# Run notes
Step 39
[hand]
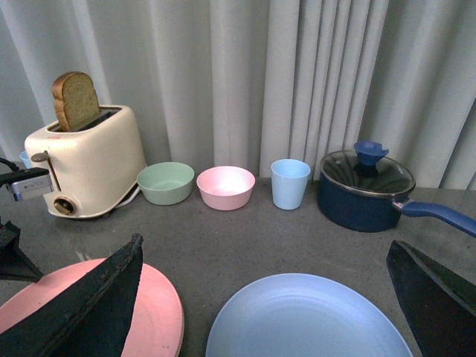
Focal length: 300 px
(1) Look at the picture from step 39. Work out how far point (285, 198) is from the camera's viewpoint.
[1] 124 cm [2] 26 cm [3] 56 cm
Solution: [3]
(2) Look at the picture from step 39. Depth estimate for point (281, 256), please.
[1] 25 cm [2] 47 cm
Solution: [2]
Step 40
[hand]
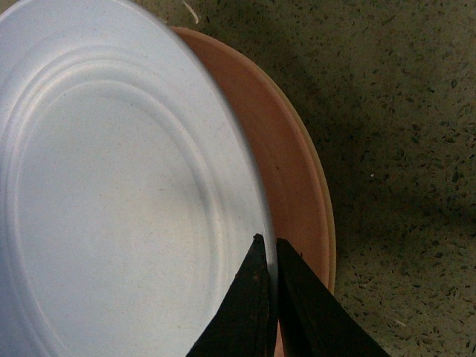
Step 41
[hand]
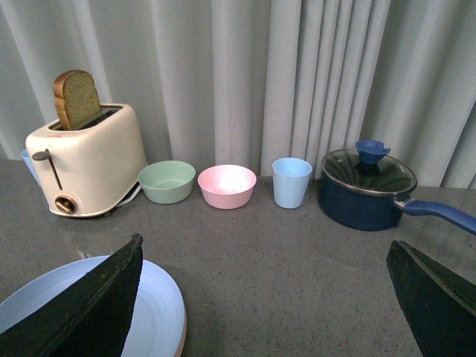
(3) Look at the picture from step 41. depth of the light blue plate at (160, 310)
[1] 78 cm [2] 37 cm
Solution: [2]
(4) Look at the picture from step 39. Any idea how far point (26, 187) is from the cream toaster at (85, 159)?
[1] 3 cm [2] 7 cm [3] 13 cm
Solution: [3]
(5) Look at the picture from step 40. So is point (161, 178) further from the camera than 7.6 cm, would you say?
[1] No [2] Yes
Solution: [2]
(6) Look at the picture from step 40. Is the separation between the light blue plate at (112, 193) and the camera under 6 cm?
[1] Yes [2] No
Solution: [2]
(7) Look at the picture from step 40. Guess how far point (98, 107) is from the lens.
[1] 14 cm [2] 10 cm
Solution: [1]
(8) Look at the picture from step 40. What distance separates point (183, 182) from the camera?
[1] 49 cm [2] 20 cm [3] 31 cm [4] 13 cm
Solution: [4]
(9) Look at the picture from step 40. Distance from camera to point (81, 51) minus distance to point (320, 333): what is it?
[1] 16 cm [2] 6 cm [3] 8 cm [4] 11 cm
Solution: [3]
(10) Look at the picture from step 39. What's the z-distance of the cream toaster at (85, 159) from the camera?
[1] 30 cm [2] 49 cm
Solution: [2]
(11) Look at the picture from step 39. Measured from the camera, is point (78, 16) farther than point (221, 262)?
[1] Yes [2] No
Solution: [1]
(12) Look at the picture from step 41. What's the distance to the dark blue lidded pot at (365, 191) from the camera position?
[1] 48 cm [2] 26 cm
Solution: [1]
